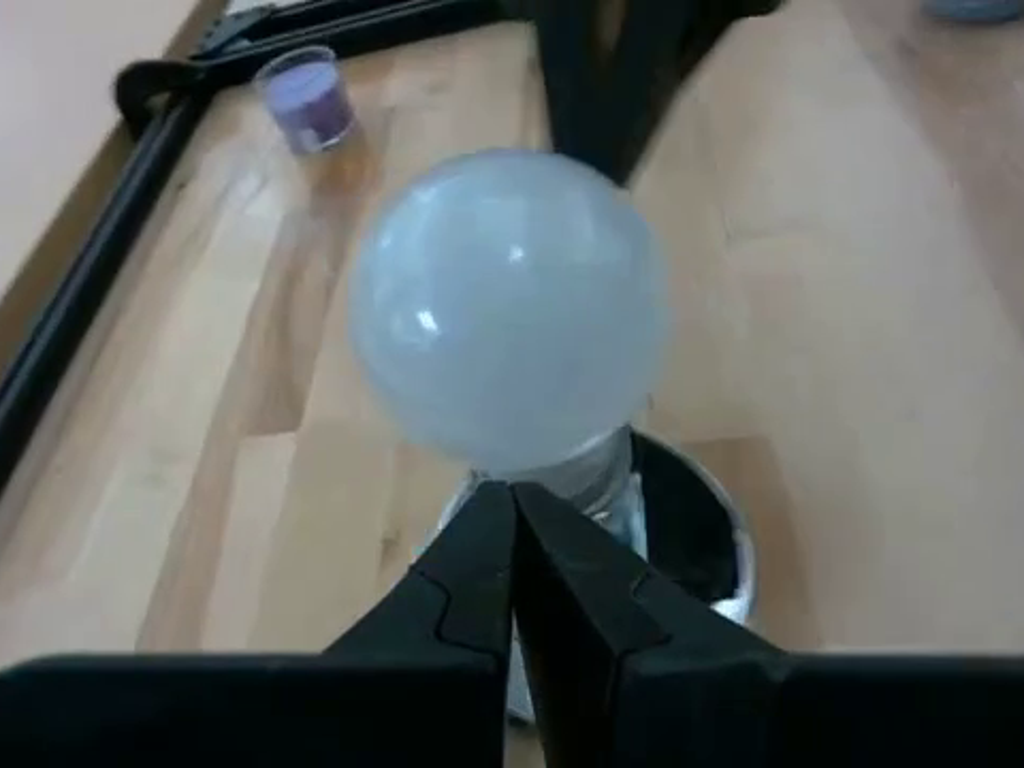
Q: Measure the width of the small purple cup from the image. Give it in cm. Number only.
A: 4.6
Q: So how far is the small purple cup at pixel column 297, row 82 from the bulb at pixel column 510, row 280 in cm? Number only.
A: 35.5
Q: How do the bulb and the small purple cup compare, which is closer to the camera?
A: bulb
